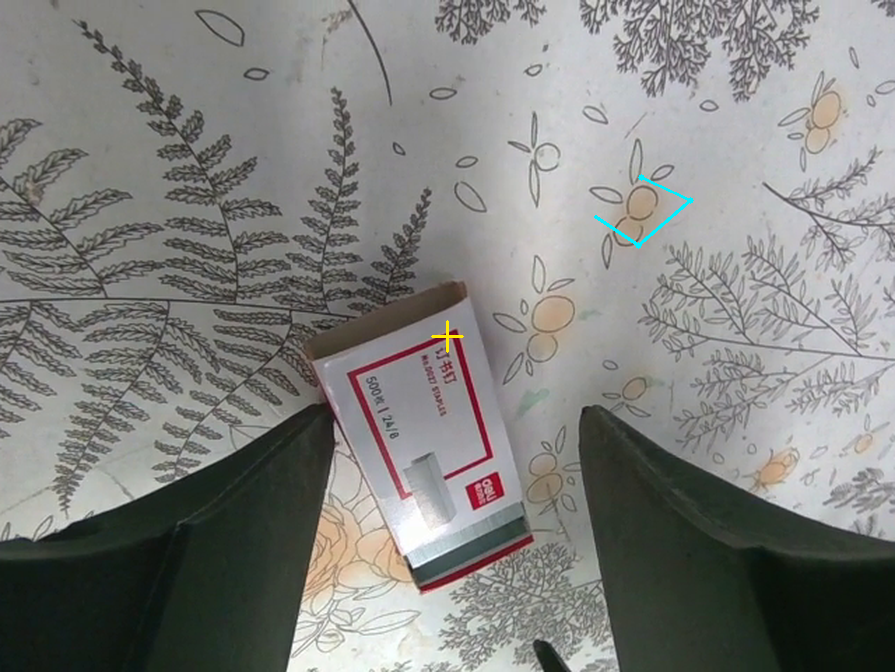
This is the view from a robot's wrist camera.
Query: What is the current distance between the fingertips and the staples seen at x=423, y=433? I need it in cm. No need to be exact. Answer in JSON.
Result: {"result_cm": 1}
